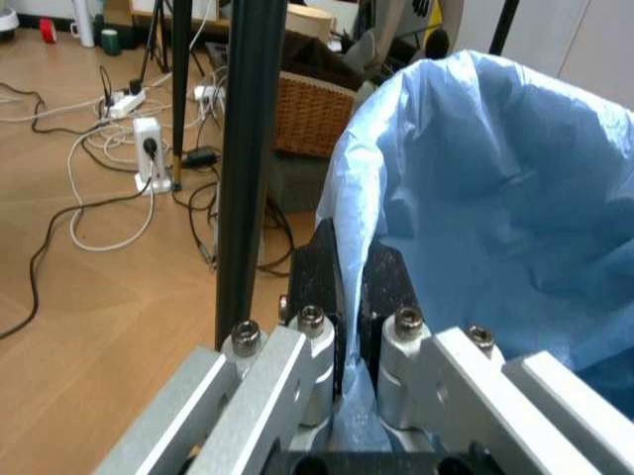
camera-to-surface at (x=595, y=368) distance = 17.9 centimeters.
farther of the surface at (x=273, y=208) and the surface at (x=33, y=361) = The surface at (x=273, y=208).
camera-to-surface at (x=103, y=93) distance = 143.0 centimeters.
the surface at (x=173, y=129) distance from viewpoint = 92.7 centimeters.
